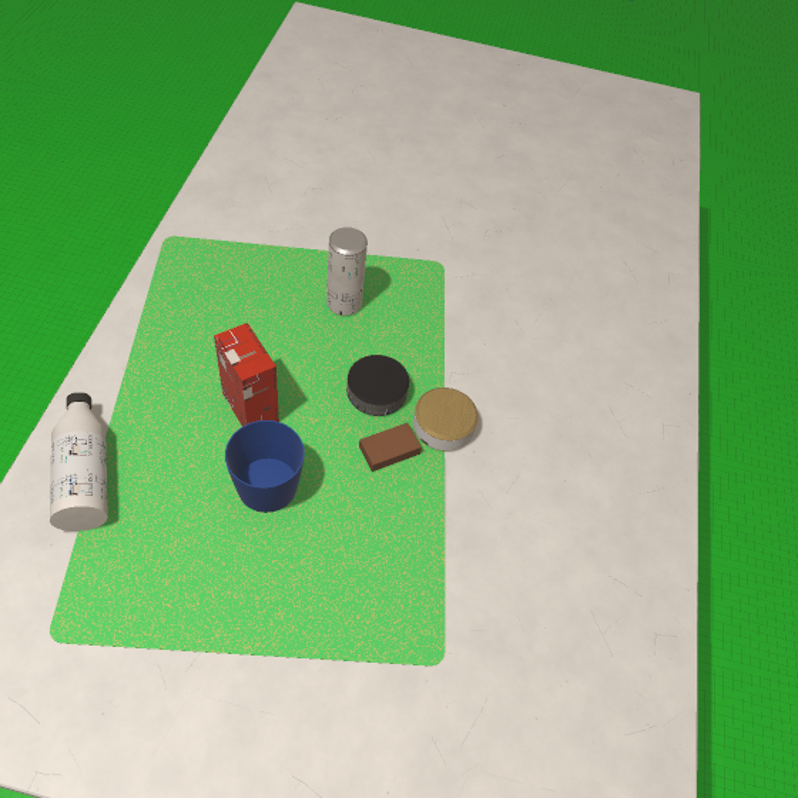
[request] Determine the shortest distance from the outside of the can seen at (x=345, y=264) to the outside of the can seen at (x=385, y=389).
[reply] 99 mm
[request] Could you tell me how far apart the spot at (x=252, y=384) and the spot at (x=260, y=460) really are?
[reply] 115 mm
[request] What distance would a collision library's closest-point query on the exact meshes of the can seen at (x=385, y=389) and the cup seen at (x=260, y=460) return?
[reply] 122 mm
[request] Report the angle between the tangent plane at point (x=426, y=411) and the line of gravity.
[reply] 88 deg
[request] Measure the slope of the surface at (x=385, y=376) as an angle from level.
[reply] 0 deg
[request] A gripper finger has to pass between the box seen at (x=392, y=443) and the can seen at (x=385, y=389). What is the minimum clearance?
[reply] 29 mm
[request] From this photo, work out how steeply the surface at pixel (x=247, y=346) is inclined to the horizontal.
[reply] 0 deg
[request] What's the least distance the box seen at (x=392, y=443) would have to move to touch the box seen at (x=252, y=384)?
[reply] 112 mm
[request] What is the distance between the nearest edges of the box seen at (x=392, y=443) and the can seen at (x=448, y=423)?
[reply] 8 mm
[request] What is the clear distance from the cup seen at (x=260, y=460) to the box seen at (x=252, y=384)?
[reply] 32 mm
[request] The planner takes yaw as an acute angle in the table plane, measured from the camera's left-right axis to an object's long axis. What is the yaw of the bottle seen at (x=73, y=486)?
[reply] 77 deg
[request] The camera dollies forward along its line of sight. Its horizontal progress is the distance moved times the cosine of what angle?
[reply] 55 deg
